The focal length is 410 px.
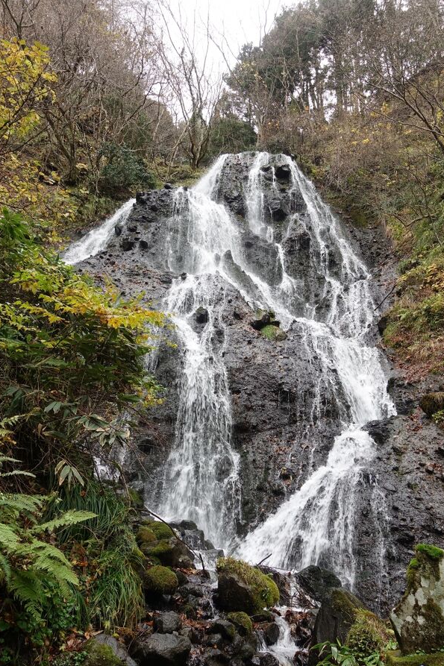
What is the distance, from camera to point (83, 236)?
16.8 m

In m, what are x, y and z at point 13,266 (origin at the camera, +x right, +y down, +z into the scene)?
(-2.23, -0.71, 4.37)

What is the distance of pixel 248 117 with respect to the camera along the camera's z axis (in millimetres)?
28001

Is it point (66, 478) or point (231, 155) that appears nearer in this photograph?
point (66, 478)

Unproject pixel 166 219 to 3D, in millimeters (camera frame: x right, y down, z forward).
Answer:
(-2325, -4706, 16928)

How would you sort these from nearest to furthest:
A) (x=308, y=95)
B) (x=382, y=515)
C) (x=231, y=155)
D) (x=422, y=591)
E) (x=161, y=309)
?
(x=422, y=591) < (x=382, y=515) < (x=161, y=309) < (x=231, y=155) < (x=308, y=95)

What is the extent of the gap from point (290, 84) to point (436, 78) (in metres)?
14.2

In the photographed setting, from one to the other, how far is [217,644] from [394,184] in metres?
19.5

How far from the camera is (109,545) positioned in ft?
13.2

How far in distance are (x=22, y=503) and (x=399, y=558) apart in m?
6.56

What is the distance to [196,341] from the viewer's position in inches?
468

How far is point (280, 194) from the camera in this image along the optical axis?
63.5 feet

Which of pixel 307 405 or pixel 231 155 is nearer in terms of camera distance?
pixel 307 405

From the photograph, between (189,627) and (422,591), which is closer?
(422,591)

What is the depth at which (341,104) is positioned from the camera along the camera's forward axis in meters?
25.9

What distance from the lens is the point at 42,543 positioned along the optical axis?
2.69 m

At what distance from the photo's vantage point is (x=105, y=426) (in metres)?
3.80

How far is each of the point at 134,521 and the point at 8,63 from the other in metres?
6.12

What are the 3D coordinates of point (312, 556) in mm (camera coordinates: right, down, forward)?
(1643, 4078, 7342)

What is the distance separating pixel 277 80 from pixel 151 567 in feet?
101

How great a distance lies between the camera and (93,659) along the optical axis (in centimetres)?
313

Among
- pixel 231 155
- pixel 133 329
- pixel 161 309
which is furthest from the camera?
pixel 231 155

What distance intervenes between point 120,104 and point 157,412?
57.5ft
